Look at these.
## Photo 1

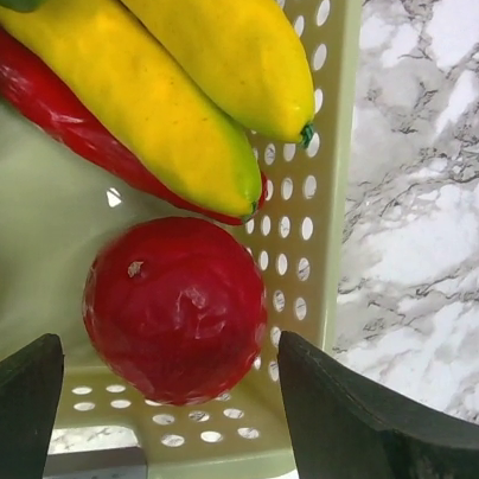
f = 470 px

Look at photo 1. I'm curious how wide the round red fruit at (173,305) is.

6.9 centimeters.

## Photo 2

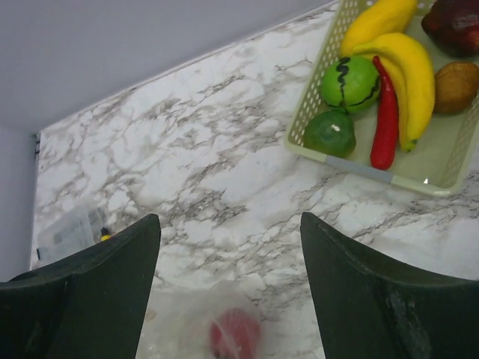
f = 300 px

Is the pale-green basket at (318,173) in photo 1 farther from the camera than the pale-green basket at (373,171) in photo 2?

Nope.

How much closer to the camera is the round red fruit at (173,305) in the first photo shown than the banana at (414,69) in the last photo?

21.2 centimeters.

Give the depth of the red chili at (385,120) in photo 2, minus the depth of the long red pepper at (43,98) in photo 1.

23.3 centimeters.

